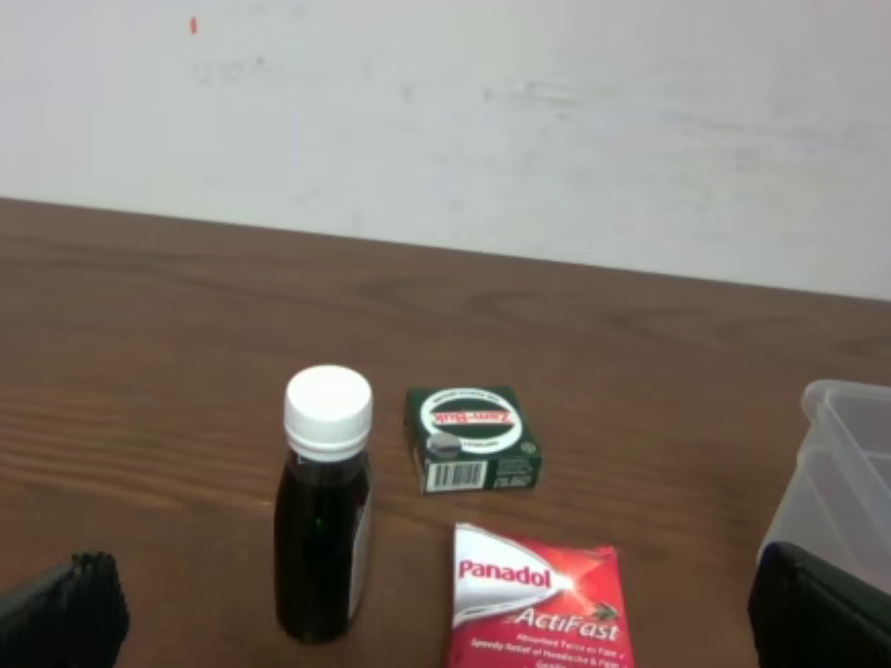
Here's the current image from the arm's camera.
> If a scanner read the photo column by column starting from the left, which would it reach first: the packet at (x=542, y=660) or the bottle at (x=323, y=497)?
the bottle
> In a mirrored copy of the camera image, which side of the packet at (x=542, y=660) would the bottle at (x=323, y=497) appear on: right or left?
right
